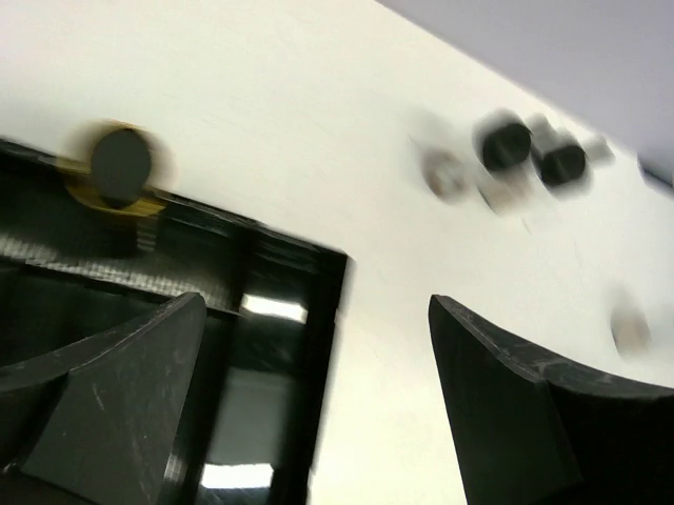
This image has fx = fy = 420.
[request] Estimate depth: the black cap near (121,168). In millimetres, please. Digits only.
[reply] 200
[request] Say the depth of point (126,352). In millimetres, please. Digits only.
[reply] 96
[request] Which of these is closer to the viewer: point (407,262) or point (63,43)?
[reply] point (63,43)
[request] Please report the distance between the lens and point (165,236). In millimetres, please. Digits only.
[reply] 355
